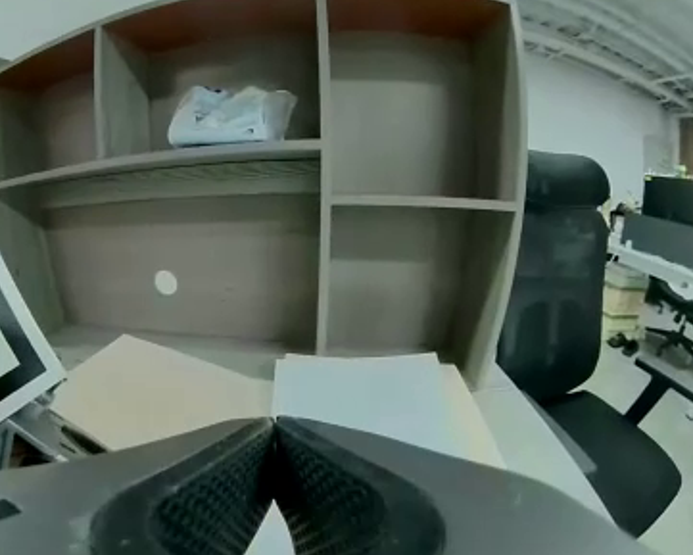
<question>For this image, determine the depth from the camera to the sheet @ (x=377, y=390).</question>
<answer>14.1 inches</answer>
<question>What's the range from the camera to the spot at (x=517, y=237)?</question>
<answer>15.1 inches</answer>
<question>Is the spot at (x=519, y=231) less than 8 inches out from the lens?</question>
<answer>No</answer>
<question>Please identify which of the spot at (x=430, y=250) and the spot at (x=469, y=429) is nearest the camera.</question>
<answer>The spot at (x=469, y=429)</answer>
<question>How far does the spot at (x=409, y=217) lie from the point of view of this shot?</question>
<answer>19.5 inches</answer>
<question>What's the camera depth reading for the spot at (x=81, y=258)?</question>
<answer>17.8 inches</answer>
